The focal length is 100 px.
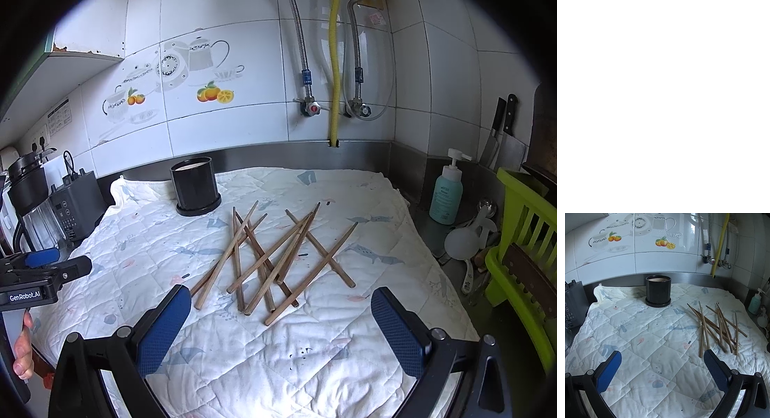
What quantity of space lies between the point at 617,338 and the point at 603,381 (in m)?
0.226

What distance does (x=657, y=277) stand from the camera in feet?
1.415

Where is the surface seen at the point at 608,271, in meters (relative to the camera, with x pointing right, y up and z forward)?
(-0.291, 0.222, 0.399)

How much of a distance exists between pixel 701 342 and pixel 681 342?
0.060m

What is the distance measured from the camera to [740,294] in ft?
1.755

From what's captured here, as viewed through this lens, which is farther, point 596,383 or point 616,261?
point 616,261

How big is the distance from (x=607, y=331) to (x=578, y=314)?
16.5 cm

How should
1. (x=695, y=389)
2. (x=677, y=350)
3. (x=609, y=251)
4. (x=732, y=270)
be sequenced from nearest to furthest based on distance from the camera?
(x=695, y=389)
(x=677, y=350)
(x=609, y=251)
(x=732, y=270)

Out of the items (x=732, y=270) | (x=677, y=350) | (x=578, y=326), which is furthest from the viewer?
(x=732, y=270)

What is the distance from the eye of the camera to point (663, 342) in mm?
265

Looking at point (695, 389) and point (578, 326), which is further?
point (578, 326)

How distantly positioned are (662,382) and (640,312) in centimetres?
26.9

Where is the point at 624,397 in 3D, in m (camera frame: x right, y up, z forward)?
(-0.085, -0.164, 0.136)

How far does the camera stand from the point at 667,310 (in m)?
0.391

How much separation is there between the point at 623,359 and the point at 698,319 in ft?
0.932

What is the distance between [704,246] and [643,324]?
52.7 cm

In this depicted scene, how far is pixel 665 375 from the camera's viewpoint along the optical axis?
189 mm

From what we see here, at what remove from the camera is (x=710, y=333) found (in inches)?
11.68

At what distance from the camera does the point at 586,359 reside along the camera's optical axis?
0.183 m

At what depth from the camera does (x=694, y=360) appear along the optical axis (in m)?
0.223

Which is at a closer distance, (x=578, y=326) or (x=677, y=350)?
(x=677, y=350)

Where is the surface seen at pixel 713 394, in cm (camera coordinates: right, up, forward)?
(10.2, -16.6, 14.6)

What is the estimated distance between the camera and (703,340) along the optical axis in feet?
0.900
